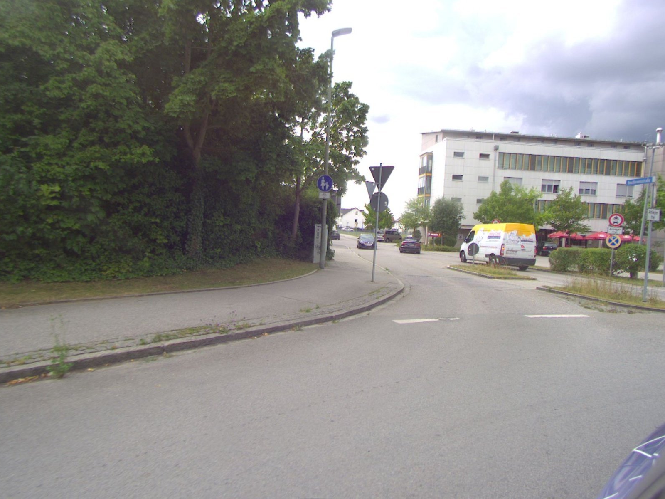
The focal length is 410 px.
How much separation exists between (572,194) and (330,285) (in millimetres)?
55218

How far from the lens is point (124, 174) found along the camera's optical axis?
914 centimetres

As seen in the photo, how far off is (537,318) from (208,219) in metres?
7.96

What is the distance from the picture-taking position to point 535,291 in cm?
1251

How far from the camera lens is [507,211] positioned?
42419 mm

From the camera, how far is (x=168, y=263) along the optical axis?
32.1 feet

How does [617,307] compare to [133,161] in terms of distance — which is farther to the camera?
[617,307]

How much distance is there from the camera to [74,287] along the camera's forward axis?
750cm

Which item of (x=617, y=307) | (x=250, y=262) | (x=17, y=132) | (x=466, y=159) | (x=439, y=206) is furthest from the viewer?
(x=466, y=159)

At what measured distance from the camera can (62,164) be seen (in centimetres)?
774

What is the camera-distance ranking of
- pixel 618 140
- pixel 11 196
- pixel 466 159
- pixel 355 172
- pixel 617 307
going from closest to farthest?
pixel 11 196
pixel 617 307
pixel 355 172
pixel 466 159
pixel 618 140

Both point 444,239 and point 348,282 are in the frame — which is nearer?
point 348,282

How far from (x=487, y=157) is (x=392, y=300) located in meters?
49.3

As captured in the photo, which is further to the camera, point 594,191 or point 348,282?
point 594,191

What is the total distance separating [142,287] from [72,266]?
4.93 ft

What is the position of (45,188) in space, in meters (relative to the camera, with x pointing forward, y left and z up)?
(7.42, 5.32, 1.09)

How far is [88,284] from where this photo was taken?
25.8 ft

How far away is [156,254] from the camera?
388 inches

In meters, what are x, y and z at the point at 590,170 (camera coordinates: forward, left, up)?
(55.46, -33.77, 10.01)

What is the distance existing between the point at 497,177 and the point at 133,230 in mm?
51849

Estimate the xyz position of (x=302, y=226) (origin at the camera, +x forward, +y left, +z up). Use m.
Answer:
(19.25, 1.43, 1.06)

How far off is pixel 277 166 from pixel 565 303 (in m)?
7.62

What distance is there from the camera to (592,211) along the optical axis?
45.7 m
